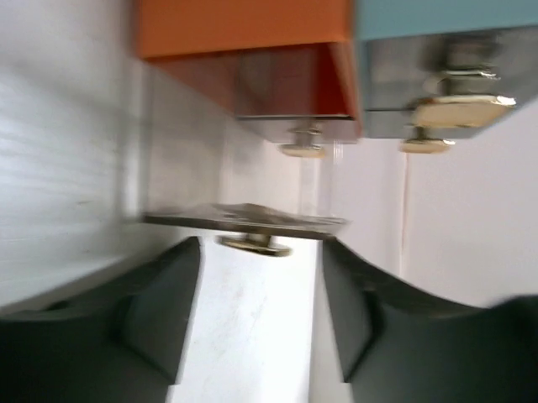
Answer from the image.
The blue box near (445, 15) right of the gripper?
Yes.
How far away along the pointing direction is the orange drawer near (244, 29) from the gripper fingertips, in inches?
0.9 in forward.
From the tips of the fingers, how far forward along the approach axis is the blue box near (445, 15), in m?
0.009 m forward.
